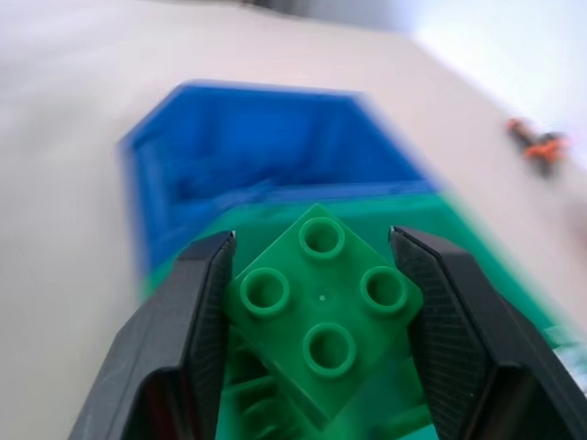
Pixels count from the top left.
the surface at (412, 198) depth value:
21.9cm
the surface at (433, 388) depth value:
7.4cm
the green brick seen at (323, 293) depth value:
7.9cm
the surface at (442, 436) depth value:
7.2cm
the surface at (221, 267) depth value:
8.4cm
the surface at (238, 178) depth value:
30.5cm
